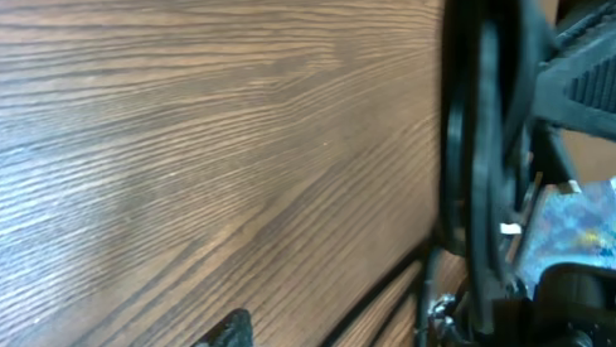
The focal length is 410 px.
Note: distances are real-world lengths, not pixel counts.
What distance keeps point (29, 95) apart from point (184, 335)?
0.17 metres

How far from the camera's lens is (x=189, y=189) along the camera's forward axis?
291 millimetres

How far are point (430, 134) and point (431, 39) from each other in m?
0.18

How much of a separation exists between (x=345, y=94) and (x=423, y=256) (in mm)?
200

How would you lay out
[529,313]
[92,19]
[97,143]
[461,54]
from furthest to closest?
[529,313], [92,19], [97,143], [461,54]

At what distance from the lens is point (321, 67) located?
426 mm

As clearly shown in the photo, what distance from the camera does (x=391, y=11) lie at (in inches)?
22.01

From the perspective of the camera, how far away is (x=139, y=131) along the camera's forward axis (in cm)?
28.0

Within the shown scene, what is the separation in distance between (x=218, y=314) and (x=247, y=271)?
37mm

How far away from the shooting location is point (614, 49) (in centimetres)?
14.0

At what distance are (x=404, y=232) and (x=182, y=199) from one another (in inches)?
9.85

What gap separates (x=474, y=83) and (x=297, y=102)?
268 millimetres

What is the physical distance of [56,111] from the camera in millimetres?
251

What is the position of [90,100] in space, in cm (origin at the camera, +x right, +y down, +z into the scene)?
(-13.3, -4.5, 26.5)

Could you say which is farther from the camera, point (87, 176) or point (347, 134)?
point (347, 134)

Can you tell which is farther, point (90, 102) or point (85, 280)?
point (90, 102)

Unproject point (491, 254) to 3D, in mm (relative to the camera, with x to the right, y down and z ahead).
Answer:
(62, 27, 131)

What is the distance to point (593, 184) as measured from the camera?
2.634 ft

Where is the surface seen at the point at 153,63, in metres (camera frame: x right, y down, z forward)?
(-0.108, -0.077, 0.300)

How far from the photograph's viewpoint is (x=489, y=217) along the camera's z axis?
12.8 centimetres

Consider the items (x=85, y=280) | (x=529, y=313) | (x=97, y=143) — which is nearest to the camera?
(x=85, y=280)

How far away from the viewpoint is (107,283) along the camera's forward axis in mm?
241
